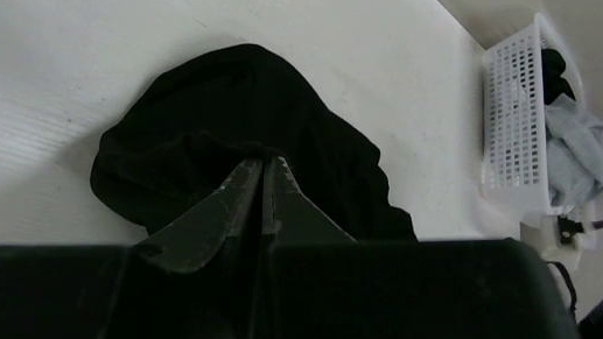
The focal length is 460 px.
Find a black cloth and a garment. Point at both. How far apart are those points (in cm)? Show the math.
Black cloth: at (232, 104), depth ≈ 38.0 cm
Garment: at (577, 159), depth ≈ 74.2 cm
Gap across the image ≈ 53.9 cm
Depth gap = 74.2 − 38.0 = 36.2 cm
Distance = √(gap across the image² + depth gap²) = √(53.9² + 36.2²) = 64.9 cm
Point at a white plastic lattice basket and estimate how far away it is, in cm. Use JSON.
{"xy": [514, 159], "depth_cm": 68.0}
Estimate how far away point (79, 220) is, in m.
0.301
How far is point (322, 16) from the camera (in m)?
0.512
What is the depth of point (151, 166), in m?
0.283
